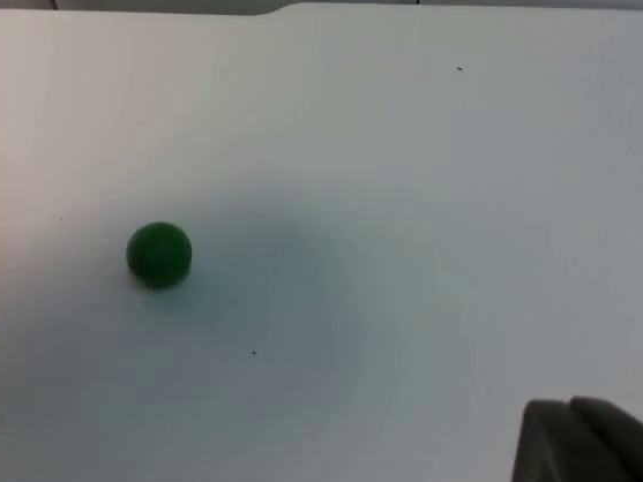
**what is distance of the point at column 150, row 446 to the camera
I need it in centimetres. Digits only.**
41.0

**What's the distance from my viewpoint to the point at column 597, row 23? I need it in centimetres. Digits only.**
74.9

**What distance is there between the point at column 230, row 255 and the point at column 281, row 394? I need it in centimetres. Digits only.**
12.4

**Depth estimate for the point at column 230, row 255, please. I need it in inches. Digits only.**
20.3

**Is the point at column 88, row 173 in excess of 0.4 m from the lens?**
Yes.

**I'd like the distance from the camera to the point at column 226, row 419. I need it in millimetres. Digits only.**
424

